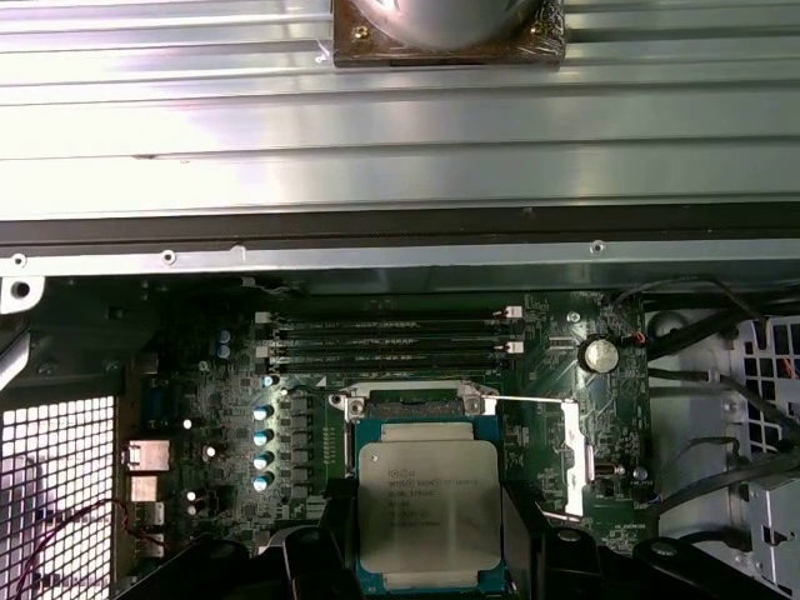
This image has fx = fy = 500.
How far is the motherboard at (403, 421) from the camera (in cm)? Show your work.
True size ~ 30.2 cm
Endpoints: (145, 423), (649, 421)
Size in the image = sqrt((649 - 145)**2 + (423 - 421)**2) = 504 px
Depth = focal length * true size / size in the image = 500 * 30.2 / 504 = 30.0 cm
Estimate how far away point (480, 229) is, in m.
0.16
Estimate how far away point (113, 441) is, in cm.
26.6
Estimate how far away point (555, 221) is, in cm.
15.8
